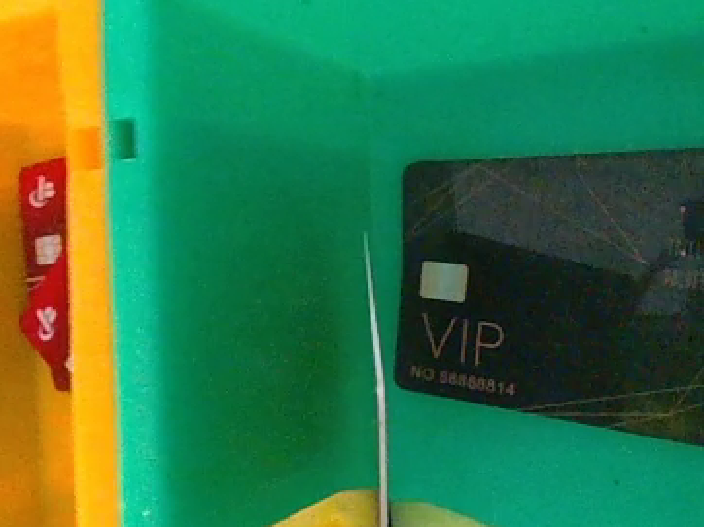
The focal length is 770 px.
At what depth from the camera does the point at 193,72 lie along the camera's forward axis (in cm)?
12.8

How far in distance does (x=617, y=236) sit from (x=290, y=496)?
8.5 centimetres

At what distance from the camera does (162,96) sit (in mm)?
122

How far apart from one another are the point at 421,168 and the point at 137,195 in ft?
0.249

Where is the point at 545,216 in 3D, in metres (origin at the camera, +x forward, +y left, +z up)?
(0.164, -0.042, 0.010)

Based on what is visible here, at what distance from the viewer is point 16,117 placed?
8.51 inches

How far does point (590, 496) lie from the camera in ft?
0.544

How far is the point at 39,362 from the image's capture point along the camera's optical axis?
0.794 ft

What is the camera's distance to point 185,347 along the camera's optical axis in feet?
0.417

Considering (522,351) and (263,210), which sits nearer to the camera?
(263,210)

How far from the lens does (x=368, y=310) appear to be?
182 millimetres

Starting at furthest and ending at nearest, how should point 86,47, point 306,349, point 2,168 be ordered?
point 2,168
point 306,349
point 86,47

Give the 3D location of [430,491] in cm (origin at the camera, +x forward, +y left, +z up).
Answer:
(18.2, -1.9, -5.4)

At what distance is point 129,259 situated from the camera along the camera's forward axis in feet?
0.403

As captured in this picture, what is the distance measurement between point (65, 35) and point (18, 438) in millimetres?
152

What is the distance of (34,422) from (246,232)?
141mm

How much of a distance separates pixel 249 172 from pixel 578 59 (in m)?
0.075

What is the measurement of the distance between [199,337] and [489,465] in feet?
0.266

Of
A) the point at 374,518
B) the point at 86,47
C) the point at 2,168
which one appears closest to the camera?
the point at 374,518

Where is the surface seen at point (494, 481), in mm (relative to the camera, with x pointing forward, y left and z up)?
(175, -33, -50)

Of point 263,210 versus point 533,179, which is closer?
point 263,210

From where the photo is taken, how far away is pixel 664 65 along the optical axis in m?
0.153

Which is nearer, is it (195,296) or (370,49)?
(195,296)
